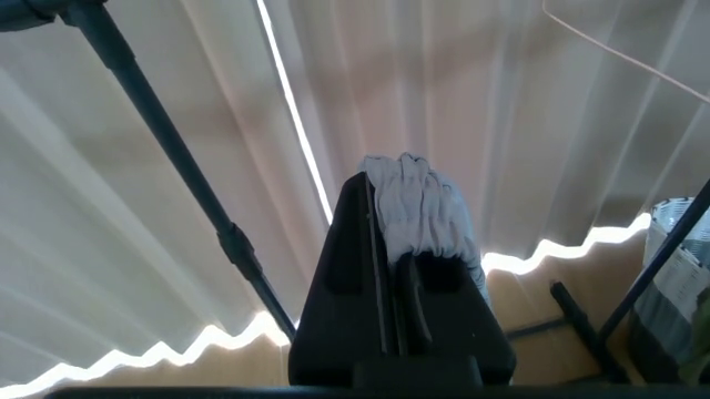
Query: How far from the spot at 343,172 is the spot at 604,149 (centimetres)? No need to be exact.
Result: 66 cm
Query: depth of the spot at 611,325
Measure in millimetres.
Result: 917 mm
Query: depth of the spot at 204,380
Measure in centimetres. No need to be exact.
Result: 114 cm
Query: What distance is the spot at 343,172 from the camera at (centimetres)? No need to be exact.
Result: 78 cm
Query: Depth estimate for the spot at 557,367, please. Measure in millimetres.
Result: 1007 mm
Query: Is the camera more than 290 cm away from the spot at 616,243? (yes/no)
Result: no
